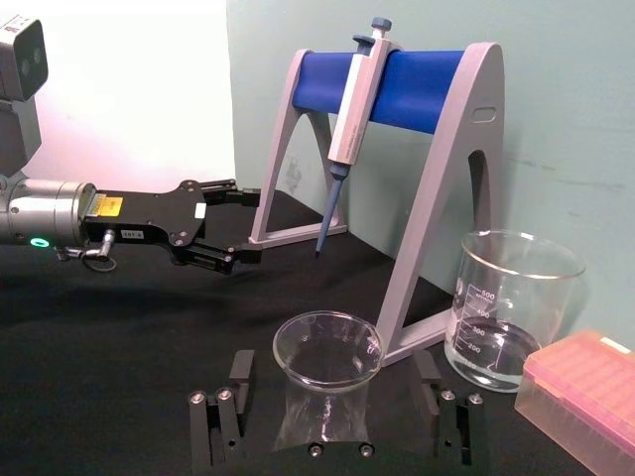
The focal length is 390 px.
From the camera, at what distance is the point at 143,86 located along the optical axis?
3.017ft

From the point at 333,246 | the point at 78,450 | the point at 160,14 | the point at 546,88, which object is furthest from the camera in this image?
the point at 160,14

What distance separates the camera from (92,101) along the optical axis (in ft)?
2.913

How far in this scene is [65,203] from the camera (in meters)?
0.312

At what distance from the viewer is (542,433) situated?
0.968ft

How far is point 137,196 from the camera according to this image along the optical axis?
0.349 meters

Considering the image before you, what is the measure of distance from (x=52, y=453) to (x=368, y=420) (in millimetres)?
226

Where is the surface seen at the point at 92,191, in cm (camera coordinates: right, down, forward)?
(-19.6, -4.1, 34.2)

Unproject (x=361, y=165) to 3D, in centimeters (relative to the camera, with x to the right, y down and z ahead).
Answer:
(7.1, -11.1, 59.5)

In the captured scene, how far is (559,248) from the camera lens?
332 mm

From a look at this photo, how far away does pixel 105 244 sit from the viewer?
0.316 m

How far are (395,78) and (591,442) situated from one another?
32.6 centimetres

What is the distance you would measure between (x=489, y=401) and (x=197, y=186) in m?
0.321

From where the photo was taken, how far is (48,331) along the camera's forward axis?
1.255 feet

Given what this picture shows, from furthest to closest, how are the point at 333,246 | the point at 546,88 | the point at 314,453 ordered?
the point at 333,246, the point at 546,88, the point at 314,453

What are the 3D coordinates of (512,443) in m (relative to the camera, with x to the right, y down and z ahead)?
(0.146, 0.153, 0.287)

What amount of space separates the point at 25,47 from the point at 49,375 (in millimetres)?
258

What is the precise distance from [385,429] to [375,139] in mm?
389

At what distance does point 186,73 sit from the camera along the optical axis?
948mm

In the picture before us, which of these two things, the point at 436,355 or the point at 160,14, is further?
the point at 160,14

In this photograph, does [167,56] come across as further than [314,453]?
Yes

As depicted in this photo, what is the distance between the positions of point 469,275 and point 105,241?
11.82 inches

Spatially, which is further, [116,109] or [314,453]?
[116,109]
